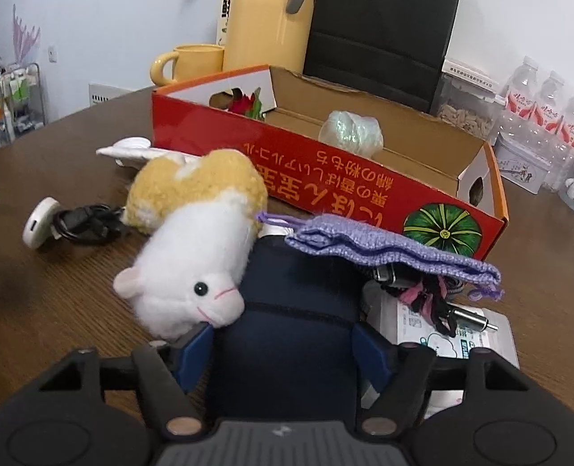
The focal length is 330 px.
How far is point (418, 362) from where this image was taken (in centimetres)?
8.0

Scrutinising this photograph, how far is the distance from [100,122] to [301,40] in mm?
340

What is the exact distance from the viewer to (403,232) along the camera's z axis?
0.237 metres

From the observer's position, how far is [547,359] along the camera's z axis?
0.627 feet

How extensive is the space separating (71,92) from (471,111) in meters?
1.413

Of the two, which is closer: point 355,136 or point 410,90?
point 355,136

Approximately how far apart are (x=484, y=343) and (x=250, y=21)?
0.516 meters

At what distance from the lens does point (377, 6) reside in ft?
1.527

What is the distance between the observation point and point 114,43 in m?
0.826

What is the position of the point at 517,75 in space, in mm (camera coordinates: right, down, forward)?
(433, -305, 462)

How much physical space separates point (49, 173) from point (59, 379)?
0.310 metres

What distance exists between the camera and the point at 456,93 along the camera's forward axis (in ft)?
1.536

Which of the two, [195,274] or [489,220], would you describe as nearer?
[195,274]

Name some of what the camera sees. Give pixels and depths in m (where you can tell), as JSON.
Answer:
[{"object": "lilac knitted bag", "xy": [389, 248], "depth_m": 0.129}, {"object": "tissue pack", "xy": [461, 338], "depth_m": 0.150}, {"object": "navy pouch", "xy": [295, 324]}, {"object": "yellow-and-white plush", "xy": [193, 241]}, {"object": "red cardboard box", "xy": [327, 178], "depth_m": 0.246}]

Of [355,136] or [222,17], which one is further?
[222,17]

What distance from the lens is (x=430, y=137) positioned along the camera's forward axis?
392 millimetres

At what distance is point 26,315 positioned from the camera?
0.524 feet

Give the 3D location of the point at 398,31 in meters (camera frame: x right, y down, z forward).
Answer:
(0.191, -0.349, 0.470)
